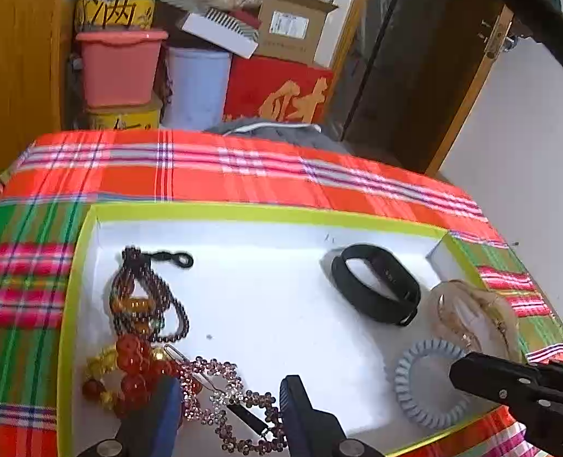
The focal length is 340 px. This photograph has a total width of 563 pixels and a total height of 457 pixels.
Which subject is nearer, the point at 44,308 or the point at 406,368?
the point at 44,308

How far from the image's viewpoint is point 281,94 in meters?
1.107

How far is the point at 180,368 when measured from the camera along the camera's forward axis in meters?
0.124

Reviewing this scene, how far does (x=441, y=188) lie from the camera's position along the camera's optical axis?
0.449 meters

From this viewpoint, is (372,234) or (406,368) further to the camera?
(372,234)

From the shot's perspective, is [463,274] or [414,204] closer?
[463,274]

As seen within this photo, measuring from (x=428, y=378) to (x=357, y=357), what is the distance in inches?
2.10

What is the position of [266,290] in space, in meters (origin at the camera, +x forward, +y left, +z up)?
(0.198, 0.009, -0.037)

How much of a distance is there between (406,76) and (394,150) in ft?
1.696

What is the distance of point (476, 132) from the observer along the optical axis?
1683 mm

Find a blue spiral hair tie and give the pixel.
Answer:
[427, 385]

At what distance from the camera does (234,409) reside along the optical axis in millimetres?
113

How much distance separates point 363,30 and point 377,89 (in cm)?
38.5

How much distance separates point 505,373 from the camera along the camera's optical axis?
0.134 metres

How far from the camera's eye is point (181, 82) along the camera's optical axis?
849 millimetres

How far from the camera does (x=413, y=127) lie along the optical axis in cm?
194.1

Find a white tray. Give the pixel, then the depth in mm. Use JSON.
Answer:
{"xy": [263, 213], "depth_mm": 213}

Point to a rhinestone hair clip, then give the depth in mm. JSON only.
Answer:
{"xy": [230, 407], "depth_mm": 114}

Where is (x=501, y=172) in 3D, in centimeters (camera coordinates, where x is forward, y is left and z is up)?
(158.3, -123.9, 37.8)

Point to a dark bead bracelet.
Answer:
(148, 297)

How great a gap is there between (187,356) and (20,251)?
0.128 metres
